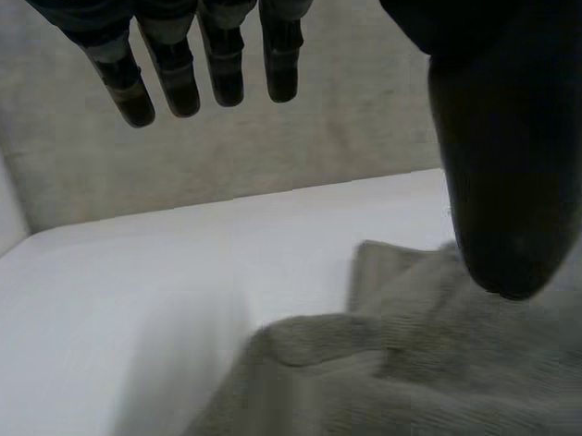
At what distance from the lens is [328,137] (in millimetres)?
727

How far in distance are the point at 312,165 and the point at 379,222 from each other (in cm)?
25.9

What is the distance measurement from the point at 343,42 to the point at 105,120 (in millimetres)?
454

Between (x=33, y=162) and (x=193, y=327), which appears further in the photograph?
(x=33, y=162)

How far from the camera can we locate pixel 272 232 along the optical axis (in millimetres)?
527

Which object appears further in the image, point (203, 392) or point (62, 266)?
point (62, 266)

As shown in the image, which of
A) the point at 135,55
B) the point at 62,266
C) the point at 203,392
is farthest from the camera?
the point at 135,55

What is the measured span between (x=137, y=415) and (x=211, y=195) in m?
0.51

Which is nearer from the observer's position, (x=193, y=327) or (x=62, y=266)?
(x=193, y=327)

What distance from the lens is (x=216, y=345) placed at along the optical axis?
0.948 feet

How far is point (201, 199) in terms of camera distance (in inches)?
27.92

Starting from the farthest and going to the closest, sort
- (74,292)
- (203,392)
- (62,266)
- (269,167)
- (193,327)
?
(269,167) > (62,266) > (74,292) > (193,327) > (203,392)

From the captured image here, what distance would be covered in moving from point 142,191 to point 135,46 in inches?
9.88

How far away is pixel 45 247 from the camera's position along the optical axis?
0.56m

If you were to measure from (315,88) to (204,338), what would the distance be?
1.765ft

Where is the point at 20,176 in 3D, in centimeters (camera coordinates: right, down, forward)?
(-47.3, -7.2, 63.3)

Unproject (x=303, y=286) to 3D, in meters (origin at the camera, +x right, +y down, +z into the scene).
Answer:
(0.013, 0.069, 0.364)

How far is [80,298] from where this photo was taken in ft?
1.26

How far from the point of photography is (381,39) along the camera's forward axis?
68.9 cm

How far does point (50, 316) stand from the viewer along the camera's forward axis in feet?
1.17

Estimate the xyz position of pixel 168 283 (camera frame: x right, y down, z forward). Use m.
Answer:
(-0.134, 0.072, 0.398)

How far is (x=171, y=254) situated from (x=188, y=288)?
0.11 metres

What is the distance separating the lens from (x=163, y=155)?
26.47 inches
